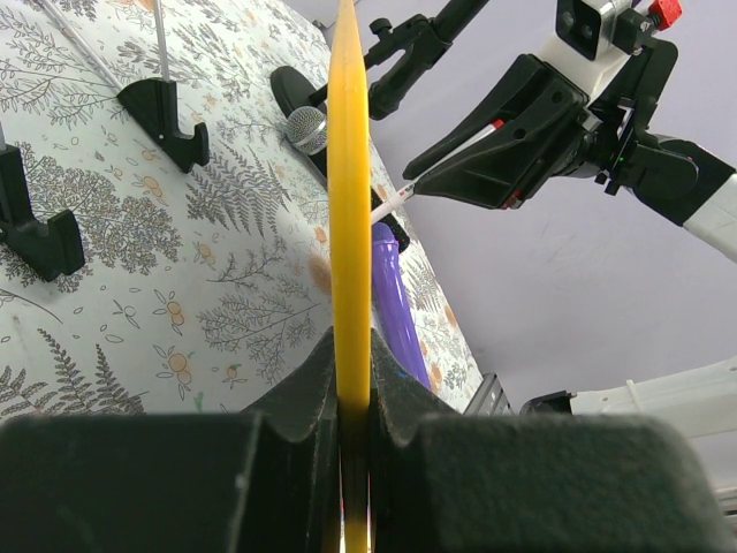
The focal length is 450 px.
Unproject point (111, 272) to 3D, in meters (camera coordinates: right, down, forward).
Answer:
(-0.144, -0.005, 0.261)

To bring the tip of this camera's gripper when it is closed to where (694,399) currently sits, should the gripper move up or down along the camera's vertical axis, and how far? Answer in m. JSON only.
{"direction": "down", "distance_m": 0.098}

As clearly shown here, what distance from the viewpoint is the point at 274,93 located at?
551 millimetres

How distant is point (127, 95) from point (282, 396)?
318 mm

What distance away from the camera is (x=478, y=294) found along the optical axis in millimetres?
814

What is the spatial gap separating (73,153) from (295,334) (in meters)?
0.21

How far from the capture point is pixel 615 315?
72.7cm

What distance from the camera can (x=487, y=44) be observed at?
77.1 centimetres

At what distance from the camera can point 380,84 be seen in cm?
61.6

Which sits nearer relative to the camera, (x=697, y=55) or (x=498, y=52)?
(x=697, y=55)

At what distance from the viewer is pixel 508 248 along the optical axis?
786mm

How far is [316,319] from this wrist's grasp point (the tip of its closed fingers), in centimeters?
27.5

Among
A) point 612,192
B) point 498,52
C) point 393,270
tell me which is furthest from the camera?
point 498,52

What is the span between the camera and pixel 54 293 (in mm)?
229

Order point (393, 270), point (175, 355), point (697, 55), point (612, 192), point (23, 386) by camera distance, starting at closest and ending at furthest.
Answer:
point (23, 386) → point (175, 355) → point (612, 192) → point (393, 270) → point (697, 55)

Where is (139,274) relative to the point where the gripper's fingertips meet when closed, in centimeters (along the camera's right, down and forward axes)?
(-13.4, -2.2, 12.8)

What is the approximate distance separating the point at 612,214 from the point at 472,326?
29.4 cm

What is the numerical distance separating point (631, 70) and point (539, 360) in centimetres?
53.7

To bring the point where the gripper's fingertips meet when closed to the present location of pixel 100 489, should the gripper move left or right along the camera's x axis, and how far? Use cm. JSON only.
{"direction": "left", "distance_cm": 1.6}

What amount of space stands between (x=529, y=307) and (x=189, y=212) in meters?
0.62

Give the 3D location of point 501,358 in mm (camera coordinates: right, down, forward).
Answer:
(256, 140, 811)

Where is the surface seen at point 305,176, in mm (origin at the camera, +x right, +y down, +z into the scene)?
(-63, -121, 529)

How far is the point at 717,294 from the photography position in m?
0.67

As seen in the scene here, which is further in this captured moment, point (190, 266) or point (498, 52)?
point (498, 52)

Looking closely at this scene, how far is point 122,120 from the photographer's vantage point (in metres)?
0.32

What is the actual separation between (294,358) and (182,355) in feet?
0.36

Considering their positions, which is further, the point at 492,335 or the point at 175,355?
the point at 492,335
